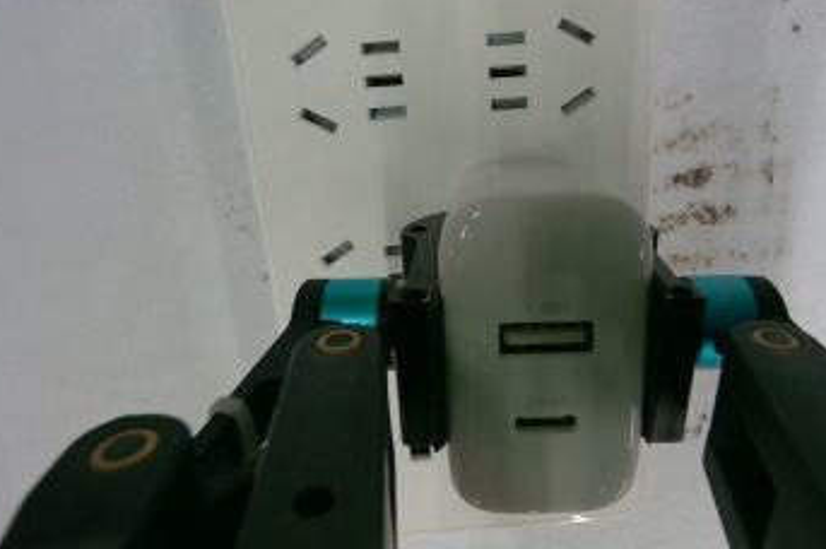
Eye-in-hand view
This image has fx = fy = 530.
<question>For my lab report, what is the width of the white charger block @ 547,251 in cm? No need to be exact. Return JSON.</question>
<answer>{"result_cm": 3}</answer>
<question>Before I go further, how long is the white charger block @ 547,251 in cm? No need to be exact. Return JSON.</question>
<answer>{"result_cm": 5}</answer>
